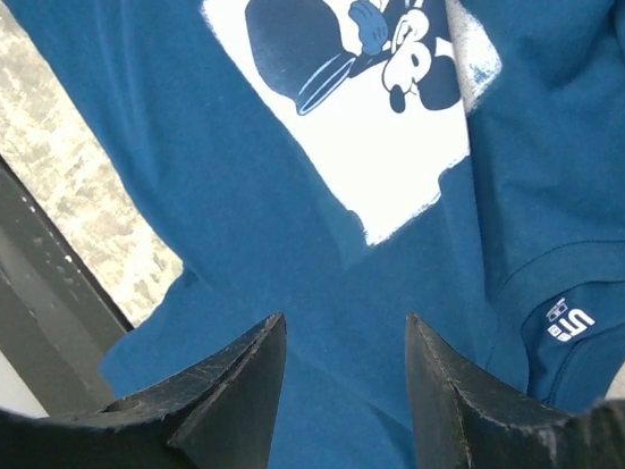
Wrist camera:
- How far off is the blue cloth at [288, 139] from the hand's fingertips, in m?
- 0.168 meters
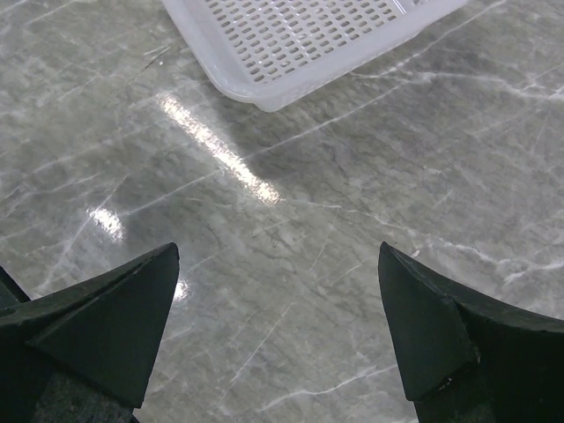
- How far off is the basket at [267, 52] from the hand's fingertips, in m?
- 0.291 meters
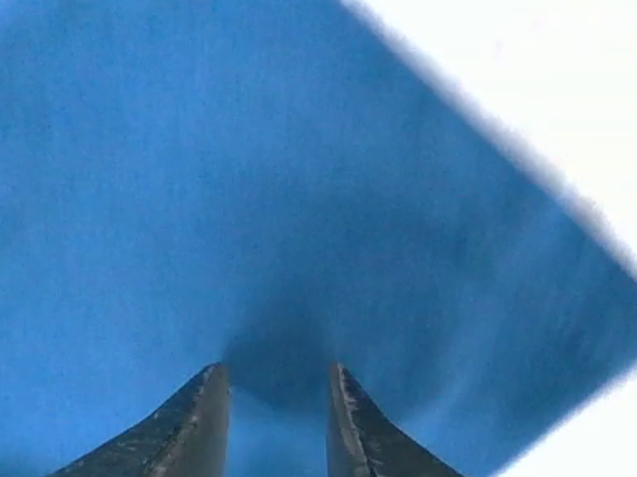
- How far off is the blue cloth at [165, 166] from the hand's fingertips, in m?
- 0.054 meters
